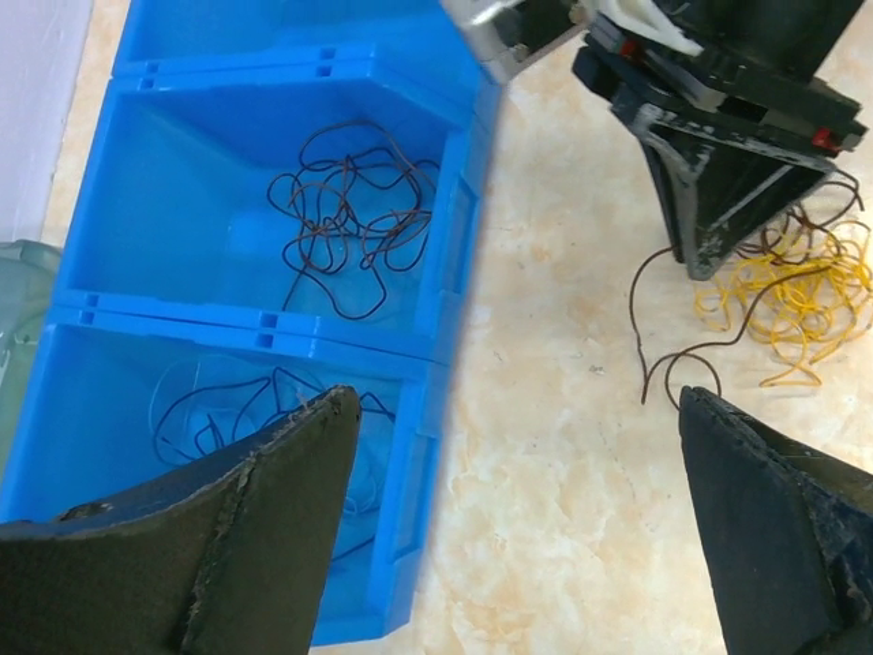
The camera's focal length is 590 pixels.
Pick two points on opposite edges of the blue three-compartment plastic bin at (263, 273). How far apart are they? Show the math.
Actual span ≈ 25.0 cm
Opposite edges: (66, 251), (458, 341)
Span in the image = √((458 - 66)² + (341 - 251)²) = 402 px
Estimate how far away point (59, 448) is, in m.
0.36
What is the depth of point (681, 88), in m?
0.19
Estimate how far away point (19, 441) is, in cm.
34.8
